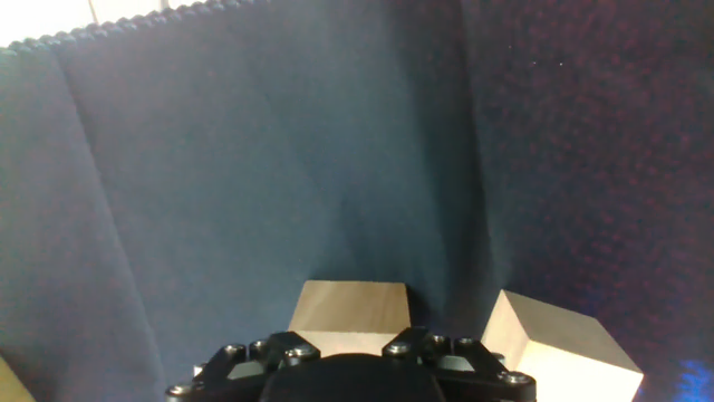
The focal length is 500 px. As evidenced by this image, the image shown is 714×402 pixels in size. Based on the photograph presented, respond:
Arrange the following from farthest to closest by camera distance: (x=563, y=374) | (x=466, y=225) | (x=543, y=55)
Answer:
(x=466, y=225) > (x=543, y=55) > (x=563, y=374)

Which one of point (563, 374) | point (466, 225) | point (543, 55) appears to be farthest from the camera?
point (466, 225)

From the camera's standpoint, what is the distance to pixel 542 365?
24.1 centimetres

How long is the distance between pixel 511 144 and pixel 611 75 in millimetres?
61

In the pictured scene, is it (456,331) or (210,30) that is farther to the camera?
(456,331)

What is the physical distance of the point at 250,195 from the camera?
284 mm

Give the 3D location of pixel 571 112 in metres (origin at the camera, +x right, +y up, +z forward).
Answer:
(0.112, 0.044, 0.268)

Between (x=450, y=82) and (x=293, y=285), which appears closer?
(x=450, y=82)

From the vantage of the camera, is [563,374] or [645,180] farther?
[645,180]

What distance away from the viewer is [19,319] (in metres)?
0.306

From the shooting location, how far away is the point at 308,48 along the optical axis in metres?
0.265

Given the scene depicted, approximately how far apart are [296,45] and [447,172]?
106mm

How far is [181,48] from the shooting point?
26.7 centimetres

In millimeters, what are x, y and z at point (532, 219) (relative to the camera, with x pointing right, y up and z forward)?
(96, -13, 282)

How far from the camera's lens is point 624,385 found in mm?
242

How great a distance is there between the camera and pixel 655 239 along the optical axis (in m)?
0.282

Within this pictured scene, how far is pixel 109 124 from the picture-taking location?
0.277m

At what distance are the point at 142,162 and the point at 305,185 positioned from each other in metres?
0.091

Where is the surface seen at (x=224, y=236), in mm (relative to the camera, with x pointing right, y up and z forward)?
(-78, -23, 290)

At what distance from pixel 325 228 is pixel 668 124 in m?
0.193

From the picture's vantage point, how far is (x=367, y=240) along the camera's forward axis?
0.943 ft

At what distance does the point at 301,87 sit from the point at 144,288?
0.151m

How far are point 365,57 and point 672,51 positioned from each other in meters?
0.158
